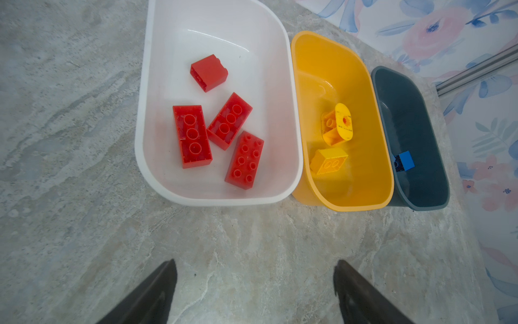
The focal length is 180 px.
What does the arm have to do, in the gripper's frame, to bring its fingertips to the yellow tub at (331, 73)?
right: 14.7 centimeters, then up: 8.1 centimeters, then forward: 30.7 centimeters

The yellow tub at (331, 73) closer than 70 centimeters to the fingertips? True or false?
true

